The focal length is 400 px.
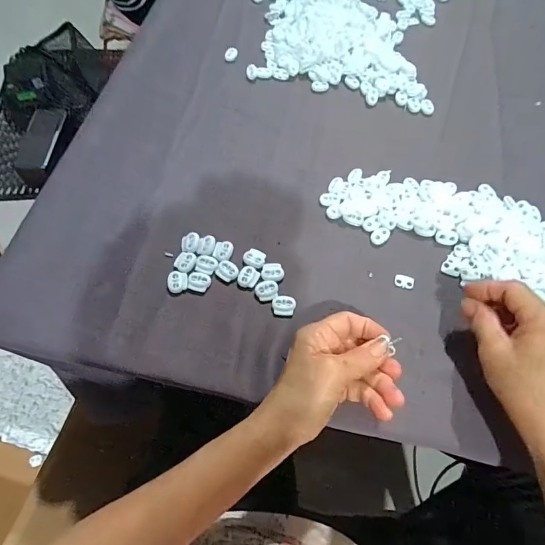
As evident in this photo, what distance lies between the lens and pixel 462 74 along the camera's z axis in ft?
1.77

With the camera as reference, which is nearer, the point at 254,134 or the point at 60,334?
the point at 60,334

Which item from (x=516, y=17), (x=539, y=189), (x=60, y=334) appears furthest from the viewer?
(x=516, y=17)

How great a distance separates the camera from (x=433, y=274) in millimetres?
402

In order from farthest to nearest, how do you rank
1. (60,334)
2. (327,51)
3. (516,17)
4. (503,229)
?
(516,17) → (327,51) → (503,229) → (60,334)

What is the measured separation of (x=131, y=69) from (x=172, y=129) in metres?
0.12

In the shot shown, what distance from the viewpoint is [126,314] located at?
0.38 metres

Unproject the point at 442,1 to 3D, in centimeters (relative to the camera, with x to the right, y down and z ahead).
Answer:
(26.0, -41.5, 61.8)

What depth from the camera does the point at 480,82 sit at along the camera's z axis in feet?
1.75

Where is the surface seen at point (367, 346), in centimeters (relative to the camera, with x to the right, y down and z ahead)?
(7.5, 5.8, 31.8)

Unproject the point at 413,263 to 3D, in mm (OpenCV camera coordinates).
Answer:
(143, -9, 407)

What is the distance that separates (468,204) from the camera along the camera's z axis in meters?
0.43

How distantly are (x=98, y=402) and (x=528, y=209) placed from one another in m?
0.57

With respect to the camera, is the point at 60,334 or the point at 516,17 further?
the point at 516,17

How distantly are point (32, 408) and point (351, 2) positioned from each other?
931mm

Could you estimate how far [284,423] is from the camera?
282 mm

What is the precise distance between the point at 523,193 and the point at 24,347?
0.54m

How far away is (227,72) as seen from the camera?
541 mm

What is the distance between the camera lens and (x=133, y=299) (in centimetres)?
38.4

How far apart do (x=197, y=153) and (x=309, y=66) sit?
0.658ft

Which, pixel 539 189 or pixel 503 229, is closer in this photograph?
pixel 503 229

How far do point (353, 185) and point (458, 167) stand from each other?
0.425ft

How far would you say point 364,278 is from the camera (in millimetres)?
397
